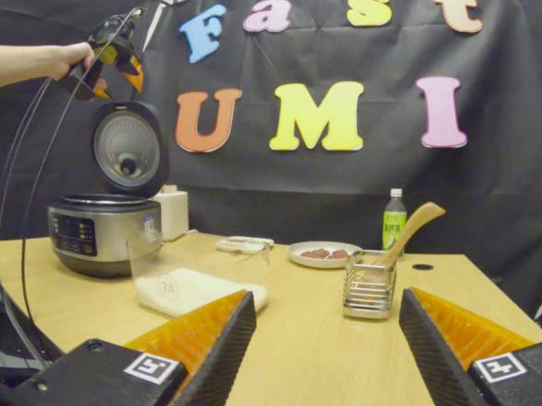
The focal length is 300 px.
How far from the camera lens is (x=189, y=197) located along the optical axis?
3.867 ft

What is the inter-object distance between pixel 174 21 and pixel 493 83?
1543mm

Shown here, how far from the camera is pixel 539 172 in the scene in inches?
27.47

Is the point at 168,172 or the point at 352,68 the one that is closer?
the point at 168,172

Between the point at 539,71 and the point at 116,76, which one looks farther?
the point at 116,76

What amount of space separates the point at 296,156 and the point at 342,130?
202mm

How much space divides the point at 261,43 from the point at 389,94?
60.7 cm

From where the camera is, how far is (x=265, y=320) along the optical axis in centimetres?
42.5

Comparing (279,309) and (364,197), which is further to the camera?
(364,197)

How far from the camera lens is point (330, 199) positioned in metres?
1.004

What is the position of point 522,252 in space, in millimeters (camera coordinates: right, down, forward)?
(878, 233, 745)

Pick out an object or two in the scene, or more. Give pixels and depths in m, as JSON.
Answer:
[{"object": "table", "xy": [304, 384], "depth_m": 0.258}]

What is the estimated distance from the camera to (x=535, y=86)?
0.669 meters

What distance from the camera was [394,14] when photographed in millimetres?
890

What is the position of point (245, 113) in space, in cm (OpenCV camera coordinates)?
(-10.8, -39.3, 110.3)

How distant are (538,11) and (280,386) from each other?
1.496m

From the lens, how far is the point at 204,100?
1.148 meters

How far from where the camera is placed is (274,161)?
107.4 cm
